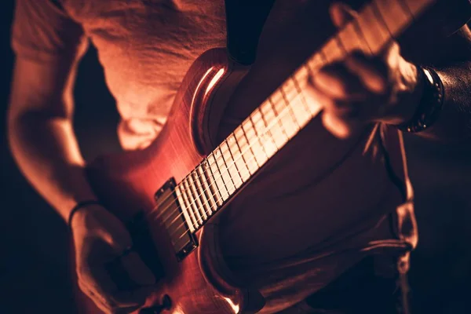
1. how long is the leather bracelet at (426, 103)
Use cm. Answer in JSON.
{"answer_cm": 7.0}
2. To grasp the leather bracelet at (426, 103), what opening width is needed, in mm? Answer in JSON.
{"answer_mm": 26}
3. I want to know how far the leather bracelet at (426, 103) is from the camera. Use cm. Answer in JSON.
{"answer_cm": 59.3}
